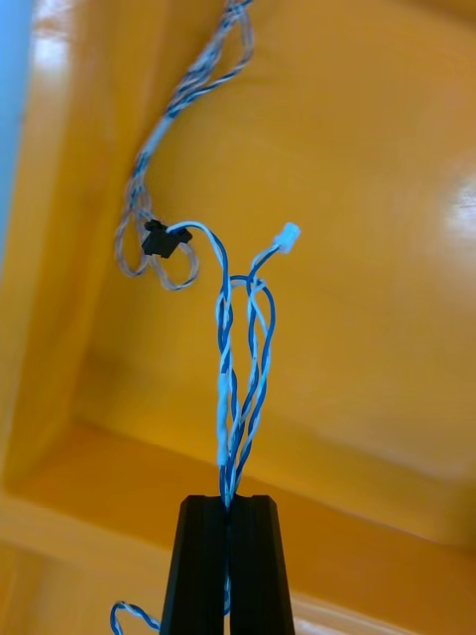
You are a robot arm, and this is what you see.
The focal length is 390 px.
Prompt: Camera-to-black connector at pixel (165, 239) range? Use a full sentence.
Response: The camera's distance to the black connector at pixel (165, 239) comes out to 200 mm.

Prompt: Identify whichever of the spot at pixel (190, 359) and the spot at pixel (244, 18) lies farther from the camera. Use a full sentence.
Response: Ranking the spot at pixel (190, 359) and the spot at pixel (244, 18) by depth, the farther comes out as the spot at pixel (190, 359).

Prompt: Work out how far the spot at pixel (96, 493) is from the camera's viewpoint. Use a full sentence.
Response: The estimated depth of the spot at pixel (96, 493) from the camera is 211 mm.

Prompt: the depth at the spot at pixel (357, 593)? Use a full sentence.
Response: The photo places the spot at pixel (357, 593) at a depth of 208 mm.

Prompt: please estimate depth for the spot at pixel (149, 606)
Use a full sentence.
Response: The spot at pixel (149, 606) sits 302 mm from the camera.

